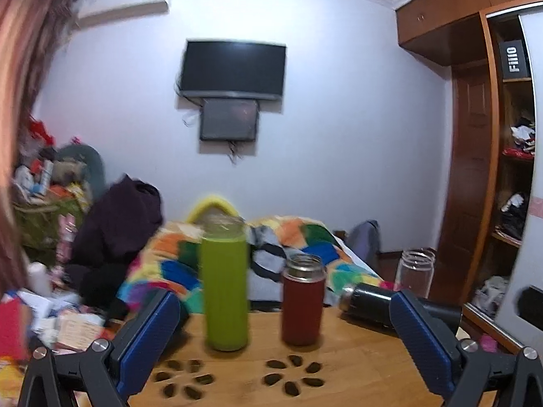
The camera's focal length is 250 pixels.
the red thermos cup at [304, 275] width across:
0.05 metres.
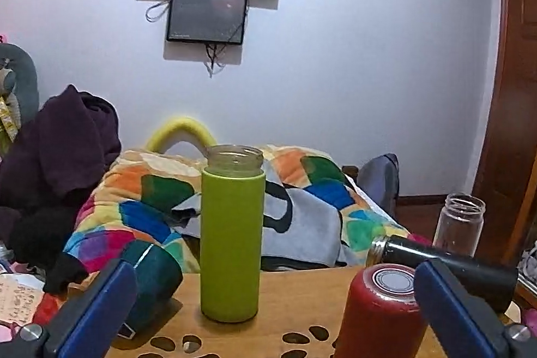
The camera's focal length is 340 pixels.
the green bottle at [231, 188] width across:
0.06 metres.
